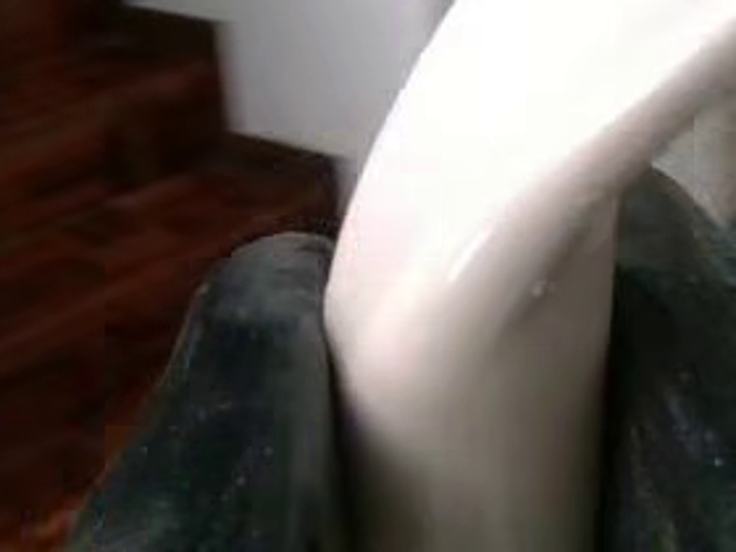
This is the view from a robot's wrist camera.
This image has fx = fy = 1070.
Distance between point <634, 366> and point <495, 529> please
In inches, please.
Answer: Best guess: 0.6in.
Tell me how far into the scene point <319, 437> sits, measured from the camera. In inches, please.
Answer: The camera is 2.7in from point <319, 437>.
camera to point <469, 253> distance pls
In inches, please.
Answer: That's 2.5in.
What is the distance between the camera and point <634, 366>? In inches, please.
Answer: The depth is 2.8in.
